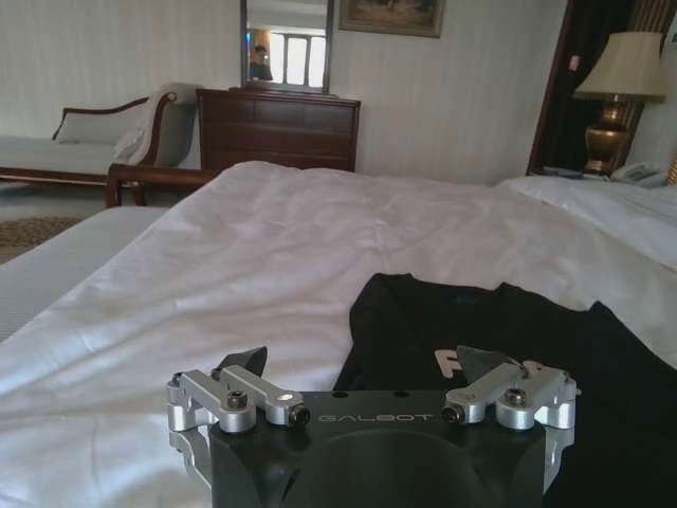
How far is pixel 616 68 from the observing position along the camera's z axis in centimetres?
215.9

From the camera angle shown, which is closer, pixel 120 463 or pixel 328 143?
pixel 120 463

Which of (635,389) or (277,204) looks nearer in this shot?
(635,389)

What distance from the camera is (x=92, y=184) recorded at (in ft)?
9.37

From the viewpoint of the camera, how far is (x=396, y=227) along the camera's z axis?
1.01m

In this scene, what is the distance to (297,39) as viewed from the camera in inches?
127.26

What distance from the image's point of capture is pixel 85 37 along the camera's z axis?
125.33 inches

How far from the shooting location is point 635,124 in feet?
7.98

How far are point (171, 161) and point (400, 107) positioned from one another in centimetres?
187.4

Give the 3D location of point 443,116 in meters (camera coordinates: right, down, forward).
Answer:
(0.875, -1.199, 3.518)

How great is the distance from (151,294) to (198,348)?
0.541 feet

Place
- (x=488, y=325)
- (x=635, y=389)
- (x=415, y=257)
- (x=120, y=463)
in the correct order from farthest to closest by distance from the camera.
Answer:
(x=415, y=257)
(x=488, y=325)
(x=635, y=389)
(x=120, y=463)

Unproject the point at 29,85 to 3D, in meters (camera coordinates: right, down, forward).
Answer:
(-2.457, -1.373, 3.277)

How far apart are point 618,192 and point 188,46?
314.2 cm

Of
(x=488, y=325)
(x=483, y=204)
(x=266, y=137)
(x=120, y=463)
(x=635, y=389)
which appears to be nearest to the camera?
(x=120, y=463)

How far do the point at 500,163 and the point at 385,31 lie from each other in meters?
1.48

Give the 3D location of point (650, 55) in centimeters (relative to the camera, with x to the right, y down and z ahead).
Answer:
(157.1, -103.1, 210.4)

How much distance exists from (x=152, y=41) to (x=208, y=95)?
79.2cm

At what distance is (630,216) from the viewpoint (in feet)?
3.67

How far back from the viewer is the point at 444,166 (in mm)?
3675

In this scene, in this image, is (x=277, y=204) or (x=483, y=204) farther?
(x=483, y=204)

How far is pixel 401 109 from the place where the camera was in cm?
348.3

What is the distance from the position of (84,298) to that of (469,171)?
3577 mm
